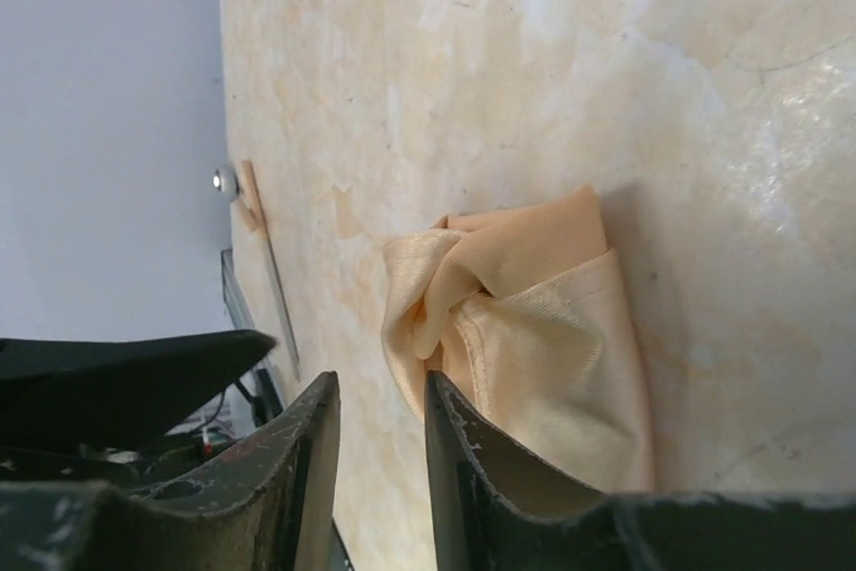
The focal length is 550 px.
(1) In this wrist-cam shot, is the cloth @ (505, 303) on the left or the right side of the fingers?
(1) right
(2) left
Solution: 1
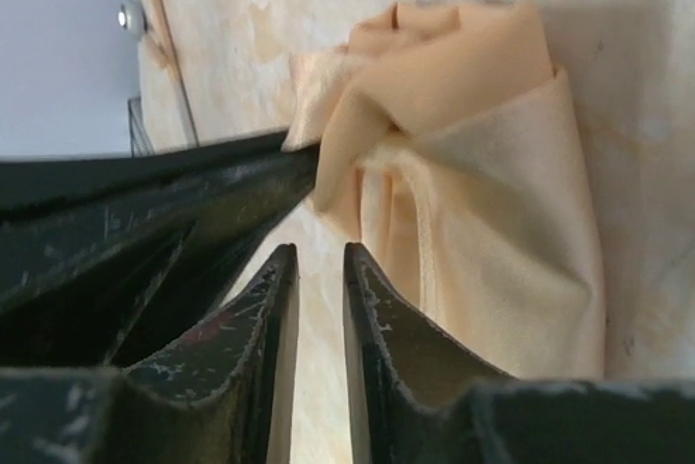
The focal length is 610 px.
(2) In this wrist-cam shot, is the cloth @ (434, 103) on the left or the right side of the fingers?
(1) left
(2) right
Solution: 2
